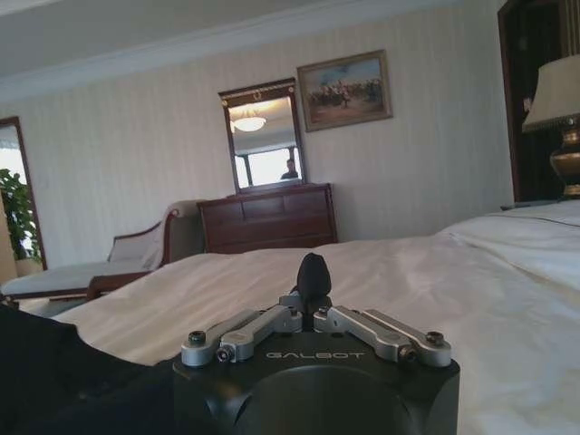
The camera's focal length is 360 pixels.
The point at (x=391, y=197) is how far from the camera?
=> 3.3 meters
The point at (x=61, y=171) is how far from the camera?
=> 3.9 meters
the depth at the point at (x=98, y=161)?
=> 3.8 meters
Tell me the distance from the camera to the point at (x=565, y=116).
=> 1.8 meters
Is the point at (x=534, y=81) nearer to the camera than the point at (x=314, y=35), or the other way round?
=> the point at (x=534, y=81)
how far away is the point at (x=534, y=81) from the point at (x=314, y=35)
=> 1.9 meters
